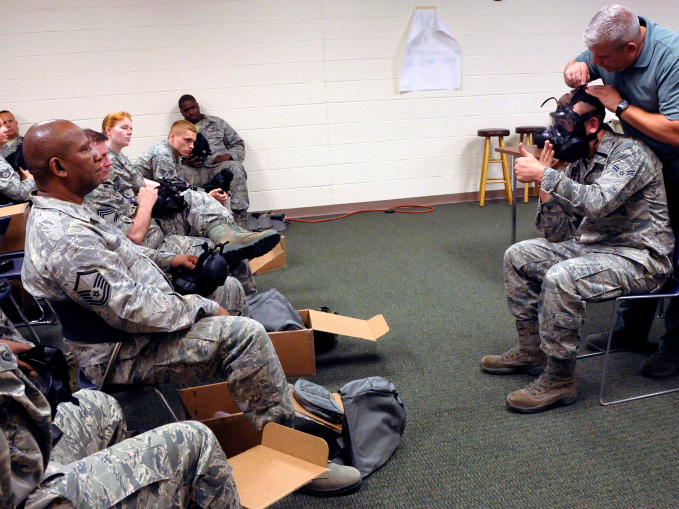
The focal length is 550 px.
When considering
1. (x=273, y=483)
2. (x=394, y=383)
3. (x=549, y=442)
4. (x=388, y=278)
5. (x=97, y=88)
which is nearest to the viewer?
(x=273, y=483)

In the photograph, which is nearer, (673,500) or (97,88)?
(673,500)

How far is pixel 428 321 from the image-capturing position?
3.04 metres

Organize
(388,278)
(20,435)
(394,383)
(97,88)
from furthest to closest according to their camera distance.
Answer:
1. (97,88)
2. (388,278)
3. (394,383)
4. (20,435)

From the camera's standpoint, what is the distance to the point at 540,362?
2415 mm

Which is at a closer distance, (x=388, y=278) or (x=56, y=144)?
(x=56, y=144)

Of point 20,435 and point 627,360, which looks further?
point 627,360

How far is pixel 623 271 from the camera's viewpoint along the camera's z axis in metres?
2.10

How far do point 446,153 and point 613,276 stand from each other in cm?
404

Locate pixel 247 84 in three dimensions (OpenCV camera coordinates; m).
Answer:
(-0.91, -1.67, 5.42)

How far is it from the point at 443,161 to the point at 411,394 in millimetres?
4054

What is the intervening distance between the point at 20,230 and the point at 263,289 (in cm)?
152

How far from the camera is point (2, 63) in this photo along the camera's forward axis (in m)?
5.05

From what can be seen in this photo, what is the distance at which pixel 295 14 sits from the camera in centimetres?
533

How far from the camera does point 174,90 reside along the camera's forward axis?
5312 mm

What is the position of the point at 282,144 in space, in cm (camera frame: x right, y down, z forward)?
(-58, -112, 564)

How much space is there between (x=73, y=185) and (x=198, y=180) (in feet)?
9.92

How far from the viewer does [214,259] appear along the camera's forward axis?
2.19 m

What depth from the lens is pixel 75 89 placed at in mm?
5198

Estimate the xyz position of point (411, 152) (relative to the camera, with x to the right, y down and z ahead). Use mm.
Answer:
(777, -1092, 5888)

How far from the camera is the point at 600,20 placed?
210 centimetres

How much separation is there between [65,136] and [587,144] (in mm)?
1902

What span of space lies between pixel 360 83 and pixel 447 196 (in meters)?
1.55
